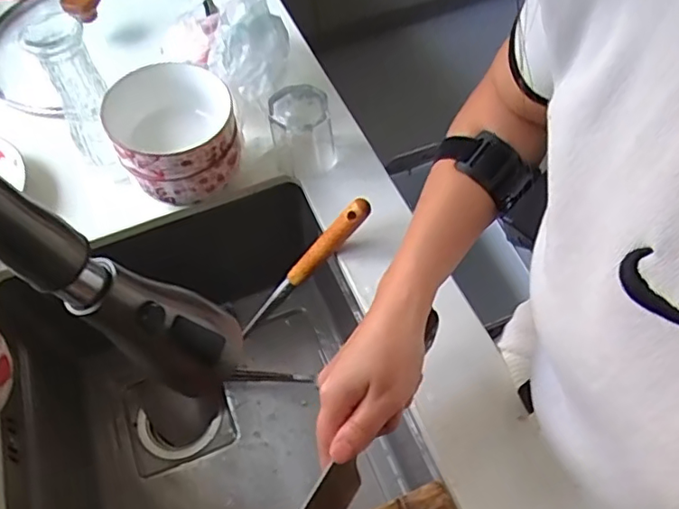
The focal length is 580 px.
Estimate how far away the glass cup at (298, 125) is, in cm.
64.4
